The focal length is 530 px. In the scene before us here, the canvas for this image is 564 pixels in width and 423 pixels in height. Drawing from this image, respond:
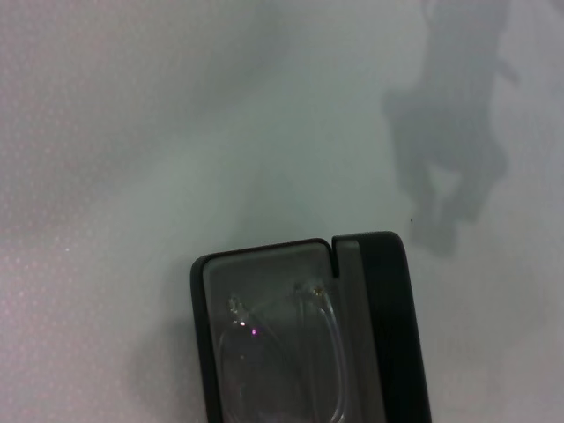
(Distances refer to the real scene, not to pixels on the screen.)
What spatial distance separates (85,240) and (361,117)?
15.6cm

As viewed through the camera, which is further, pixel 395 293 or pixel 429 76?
pixel 429 76

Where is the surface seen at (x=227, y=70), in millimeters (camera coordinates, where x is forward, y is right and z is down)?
(254, -29, -67)

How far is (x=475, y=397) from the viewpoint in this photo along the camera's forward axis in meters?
0.308

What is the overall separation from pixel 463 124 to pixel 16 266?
0.255 metres

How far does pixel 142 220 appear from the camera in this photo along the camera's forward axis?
0.747 feet

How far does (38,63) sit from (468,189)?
239 mm

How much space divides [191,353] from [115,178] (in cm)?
8.2

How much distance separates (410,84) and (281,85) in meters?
0.086

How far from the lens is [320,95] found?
0.913 feet

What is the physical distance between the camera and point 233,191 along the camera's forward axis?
24.9cm

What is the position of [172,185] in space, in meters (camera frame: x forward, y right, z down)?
(0.235, -0.051, -0.012)

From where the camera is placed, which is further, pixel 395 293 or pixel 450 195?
pixel 450 195

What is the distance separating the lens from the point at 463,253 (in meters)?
0.316

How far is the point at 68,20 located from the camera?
22.2 cm

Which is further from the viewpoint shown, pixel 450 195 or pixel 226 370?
pixel 450 195

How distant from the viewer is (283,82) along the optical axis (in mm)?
268

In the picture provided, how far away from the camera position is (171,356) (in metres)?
0.227

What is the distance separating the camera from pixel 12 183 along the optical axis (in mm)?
206

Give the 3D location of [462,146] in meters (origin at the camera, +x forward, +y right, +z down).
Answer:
(0.325, 0.105, -0.040)

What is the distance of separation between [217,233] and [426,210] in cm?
12.9
